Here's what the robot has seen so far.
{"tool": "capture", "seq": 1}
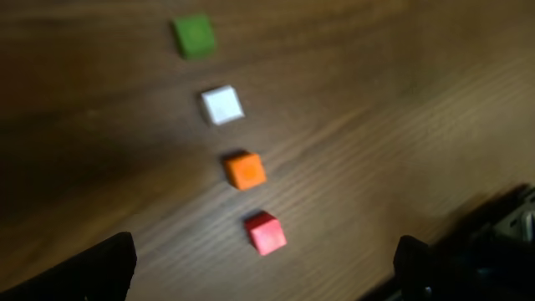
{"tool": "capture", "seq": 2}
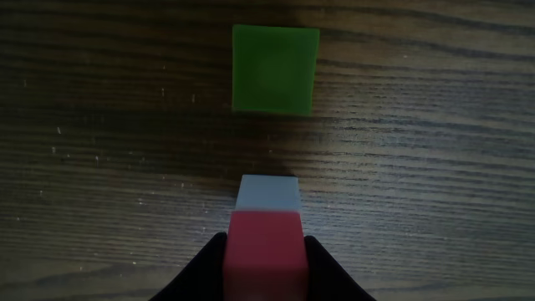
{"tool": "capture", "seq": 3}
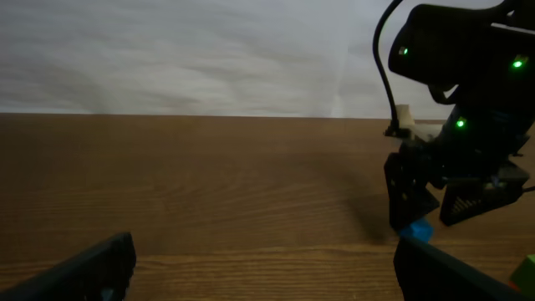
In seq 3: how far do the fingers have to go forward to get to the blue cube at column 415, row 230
about 0.183 m
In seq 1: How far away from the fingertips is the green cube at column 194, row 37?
about 0.182 m
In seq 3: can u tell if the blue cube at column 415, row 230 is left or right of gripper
right
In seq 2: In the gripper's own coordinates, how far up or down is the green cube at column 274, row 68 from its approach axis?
up 0.060 m
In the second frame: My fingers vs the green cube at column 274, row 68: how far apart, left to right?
right 0.003 m
